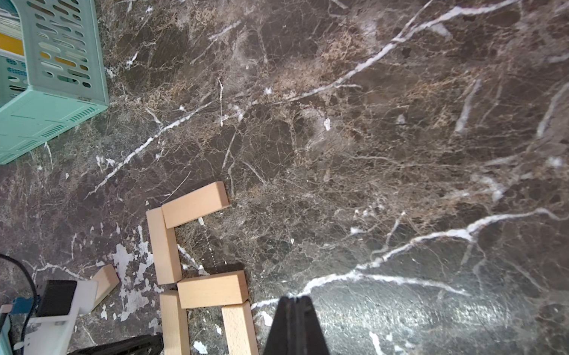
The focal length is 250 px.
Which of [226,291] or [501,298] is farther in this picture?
[226,291]

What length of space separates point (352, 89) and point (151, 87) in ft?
0.89

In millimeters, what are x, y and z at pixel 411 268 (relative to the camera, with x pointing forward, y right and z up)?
(224, 114, -75)

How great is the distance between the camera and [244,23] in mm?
285

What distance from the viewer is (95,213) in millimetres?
404

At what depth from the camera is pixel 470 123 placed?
0.20 meters

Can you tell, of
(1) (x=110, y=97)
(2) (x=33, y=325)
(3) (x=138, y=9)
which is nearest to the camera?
(2) (x=33, y=325)

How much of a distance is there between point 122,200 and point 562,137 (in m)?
0.49

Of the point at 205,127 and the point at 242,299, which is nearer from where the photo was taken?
the point at 242,299

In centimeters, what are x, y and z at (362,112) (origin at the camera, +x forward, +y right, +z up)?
(23.6, 7.5, 5.8)

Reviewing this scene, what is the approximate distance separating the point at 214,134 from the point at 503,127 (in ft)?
0.93

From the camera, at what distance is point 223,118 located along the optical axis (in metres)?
0.30

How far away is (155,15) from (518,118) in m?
0.42

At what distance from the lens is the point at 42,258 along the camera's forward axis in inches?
18.35

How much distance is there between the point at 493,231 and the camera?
0.652ft

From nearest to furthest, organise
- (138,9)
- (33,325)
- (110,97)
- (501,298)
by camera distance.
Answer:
(501,298) < (33,325) < (138,9) < (110,97)

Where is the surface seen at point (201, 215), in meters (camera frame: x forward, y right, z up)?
(0.305, -0.098, -0.042)

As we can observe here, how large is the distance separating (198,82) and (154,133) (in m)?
0.10

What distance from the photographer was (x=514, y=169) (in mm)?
192

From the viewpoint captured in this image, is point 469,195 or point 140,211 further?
point 140,211

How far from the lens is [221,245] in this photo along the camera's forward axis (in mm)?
308

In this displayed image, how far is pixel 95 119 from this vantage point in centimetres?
39.7

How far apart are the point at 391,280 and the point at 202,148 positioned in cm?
24.7
